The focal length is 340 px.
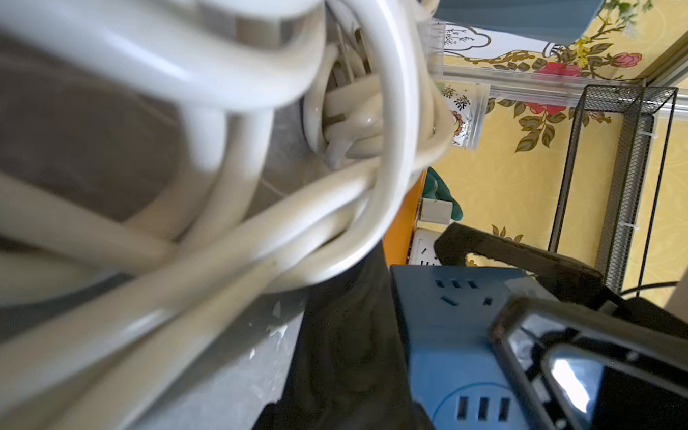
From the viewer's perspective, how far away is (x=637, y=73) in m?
0.667

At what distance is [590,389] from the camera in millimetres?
97

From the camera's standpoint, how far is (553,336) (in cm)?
9.2

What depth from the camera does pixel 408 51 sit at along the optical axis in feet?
0.208

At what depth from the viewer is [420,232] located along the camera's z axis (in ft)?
1.358

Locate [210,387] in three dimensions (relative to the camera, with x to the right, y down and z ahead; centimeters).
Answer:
(-4.6, 5.5, 11.3)

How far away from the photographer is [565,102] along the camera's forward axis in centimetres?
74.5

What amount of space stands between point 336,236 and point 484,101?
1.455 feet

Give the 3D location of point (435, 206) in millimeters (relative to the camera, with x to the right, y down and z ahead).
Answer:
(109, -8, 412)

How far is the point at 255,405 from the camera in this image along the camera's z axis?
15.1 cm

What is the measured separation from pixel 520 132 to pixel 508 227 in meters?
0.200

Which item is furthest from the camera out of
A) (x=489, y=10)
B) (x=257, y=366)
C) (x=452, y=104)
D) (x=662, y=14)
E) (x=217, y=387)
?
(x=662, y=14)

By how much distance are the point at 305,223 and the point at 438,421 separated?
73 mm

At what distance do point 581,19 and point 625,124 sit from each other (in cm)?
63.5

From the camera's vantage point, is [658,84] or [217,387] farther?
[658,84]

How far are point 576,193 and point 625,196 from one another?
0.079 metres

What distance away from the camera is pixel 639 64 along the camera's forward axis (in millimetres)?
646

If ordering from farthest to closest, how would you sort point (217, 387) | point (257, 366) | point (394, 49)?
point (257, 366) > point (217, 387) > point (394, 49)

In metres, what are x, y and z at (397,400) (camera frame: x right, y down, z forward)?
(0.013, 0.041, 0.079)

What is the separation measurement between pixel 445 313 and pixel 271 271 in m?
0.069

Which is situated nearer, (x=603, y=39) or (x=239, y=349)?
(x=239, y=349)

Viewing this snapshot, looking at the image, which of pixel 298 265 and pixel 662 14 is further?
pixel 662 14

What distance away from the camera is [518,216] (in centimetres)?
75.1
